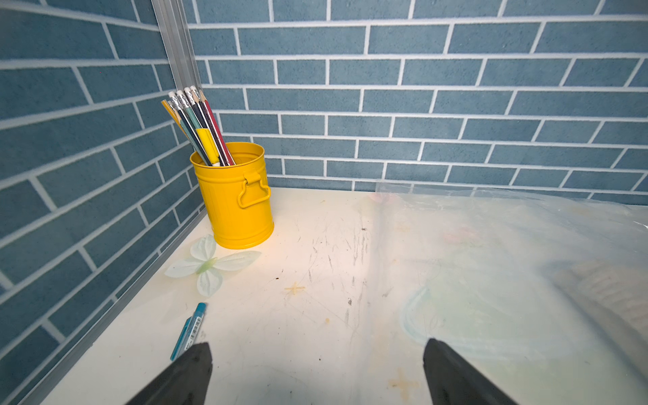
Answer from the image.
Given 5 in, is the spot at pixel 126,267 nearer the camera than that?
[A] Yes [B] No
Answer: B
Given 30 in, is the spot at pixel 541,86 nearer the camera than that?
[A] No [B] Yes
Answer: B
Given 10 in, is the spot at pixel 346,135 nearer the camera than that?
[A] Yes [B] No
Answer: B
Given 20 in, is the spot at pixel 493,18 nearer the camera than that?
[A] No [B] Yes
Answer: B
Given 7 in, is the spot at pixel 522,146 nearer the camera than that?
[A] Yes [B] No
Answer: B
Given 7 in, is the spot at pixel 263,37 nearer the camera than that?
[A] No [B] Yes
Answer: A
